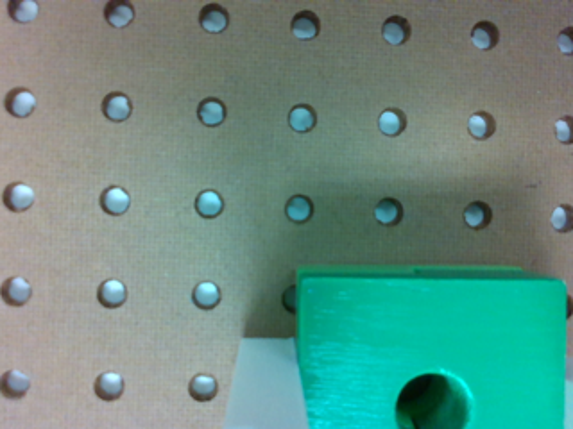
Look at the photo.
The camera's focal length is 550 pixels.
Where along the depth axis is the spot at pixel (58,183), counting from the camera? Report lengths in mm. 150
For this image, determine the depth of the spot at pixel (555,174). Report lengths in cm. 15.9
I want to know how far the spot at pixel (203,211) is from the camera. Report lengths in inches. 6.1
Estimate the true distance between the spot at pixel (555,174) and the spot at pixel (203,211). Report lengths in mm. 101
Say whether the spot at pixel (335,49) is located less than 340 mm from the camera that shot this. Yes
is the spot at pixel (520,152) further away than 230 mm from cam No
